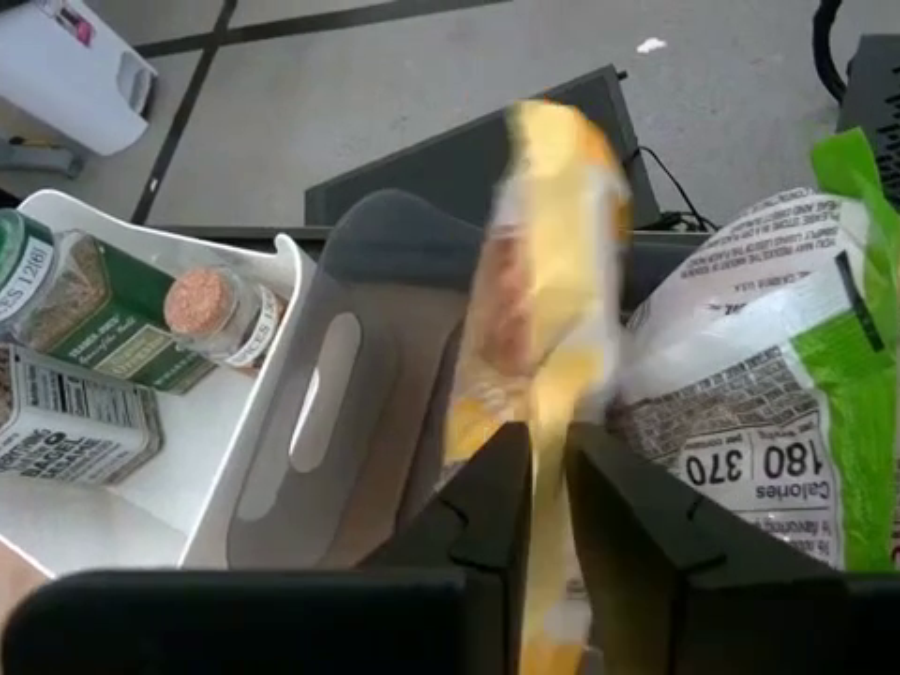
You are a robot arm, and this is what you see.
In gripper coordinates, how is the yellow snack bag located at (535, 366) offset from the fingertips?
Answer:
0.2 centimeters to the left, 1.5 centimeters up, 0.1 centimeters forward.
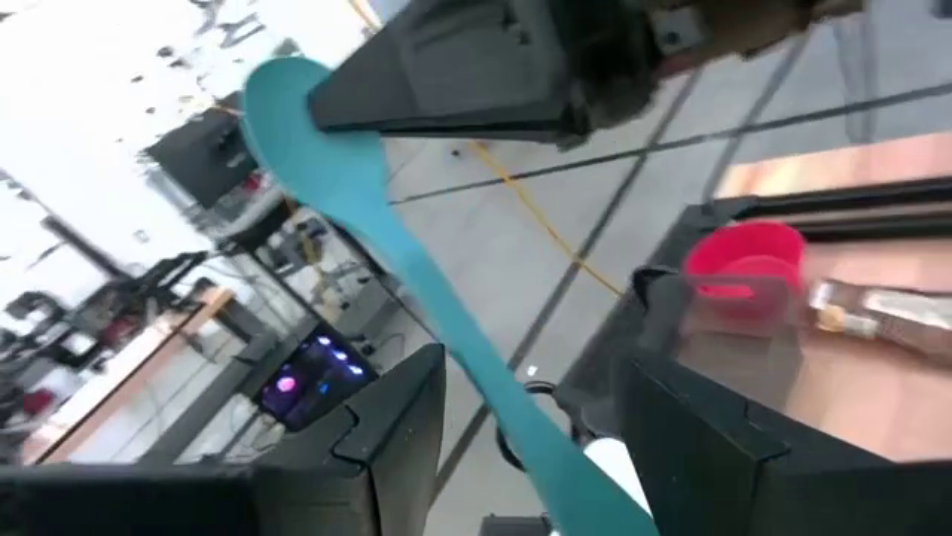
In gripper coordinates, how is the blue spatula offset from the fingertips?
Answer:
5.7 centimeters to the left, 3.6 centimeters up, 5.5 centimeters forward.
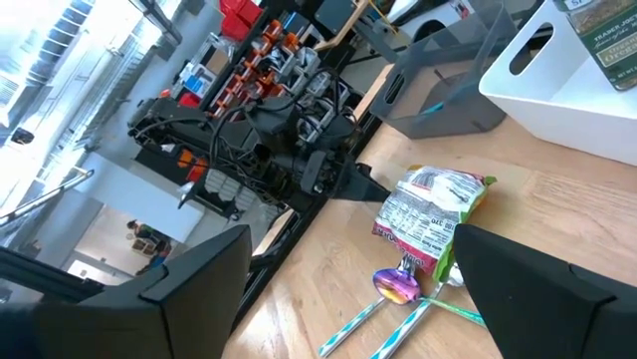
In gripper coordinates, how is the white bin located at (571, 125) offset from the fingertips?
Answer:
18.2 centimeters to the right, 1.1 centimeters up, 14.9 centimeters forward.
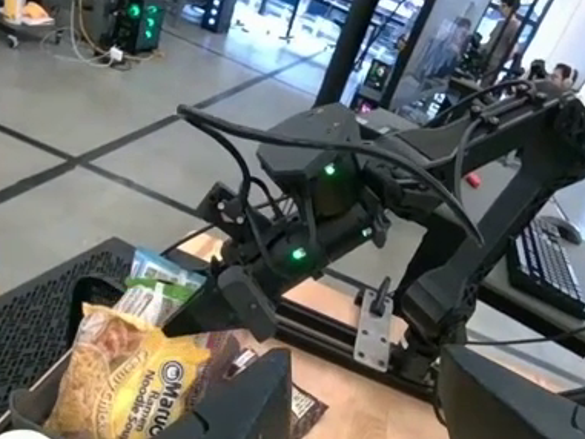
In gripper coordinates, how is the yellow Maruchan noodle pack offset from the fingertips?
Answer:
16.7 centimeters to the left, 16.9 centimeters down, 28.1 centimeters forward.
